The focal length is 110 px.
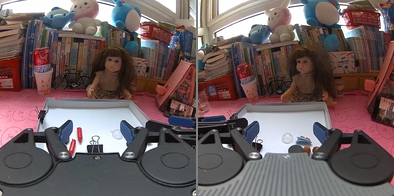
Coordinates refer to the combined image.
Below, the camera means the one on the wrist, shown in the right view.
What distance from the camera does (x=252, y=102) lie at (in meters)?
0.514

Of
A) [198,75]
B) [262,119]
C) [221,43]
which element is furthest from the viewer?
[198,75]

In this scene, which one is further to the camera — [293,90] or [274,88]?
[274,88]

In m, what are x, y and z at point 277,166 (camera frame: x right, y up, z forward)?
(-0.008, -0.034, 0.048)

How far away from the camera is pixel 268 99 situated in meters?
0.525

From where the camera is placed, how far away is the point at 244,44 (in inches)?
19.45

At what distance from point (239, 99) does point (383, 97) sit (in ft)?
2.105

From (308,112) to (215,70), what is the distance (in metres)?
0.540

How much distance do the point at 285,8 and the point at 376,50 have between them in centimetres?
52.5

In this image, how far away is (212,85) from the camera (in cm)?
54.4

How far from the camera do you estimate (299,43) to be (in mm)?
466

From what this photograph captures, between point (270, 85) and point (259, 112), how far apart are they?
179 millimetres

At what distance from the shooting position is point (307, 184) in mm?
37

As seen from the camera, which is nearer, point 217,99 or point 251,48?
point 251,48

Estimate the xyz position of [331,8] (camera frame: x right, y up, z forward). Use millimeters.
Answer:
(190, 445, 411)

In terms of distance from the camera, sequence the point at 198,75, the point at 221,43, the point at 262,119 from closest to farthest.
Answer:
the point at 262,119 → the point at 221,43 → the point at 198,75

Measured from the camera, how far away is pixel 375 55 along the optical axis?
43.8 cm

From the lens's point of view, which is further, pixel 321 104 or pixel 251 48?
pixel 251 48

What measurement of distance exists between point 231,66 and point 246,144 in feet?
1.878

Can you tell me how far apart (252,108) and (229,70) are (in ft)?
0.896

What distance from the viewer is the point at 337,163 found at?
4.9cm

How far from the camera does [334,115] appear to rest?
1.170ft

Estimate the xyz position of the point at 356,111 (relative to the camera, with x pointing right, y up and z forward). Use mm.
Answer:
(212, -49, 352)
